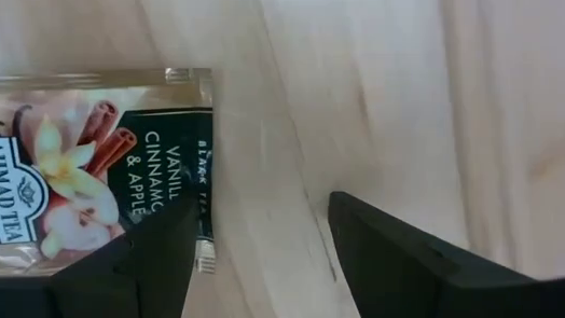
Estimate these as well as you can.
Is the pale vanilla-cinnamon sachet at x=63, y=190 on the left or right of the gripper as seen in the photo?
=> Left!
